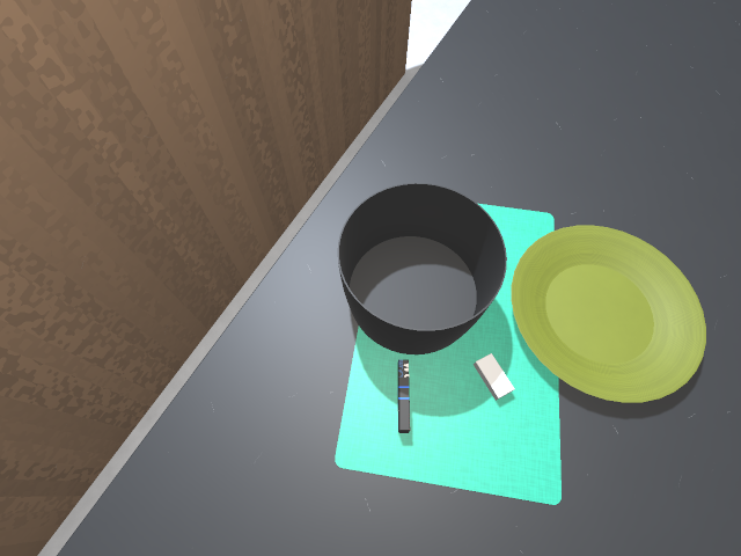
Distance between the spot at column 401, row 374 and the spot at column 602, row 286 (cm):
31
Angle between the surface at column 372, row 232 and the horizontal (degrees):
85
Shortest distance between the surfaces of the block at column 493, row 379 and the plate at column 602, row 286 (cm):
4
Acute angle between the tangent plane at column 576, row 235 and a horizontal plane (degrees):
25
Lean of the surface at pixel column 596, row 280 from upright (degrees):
90
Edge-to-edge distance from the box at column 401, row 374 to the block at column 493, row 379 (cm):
8
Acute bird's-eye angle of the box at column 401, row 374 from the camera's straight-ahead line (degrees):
0
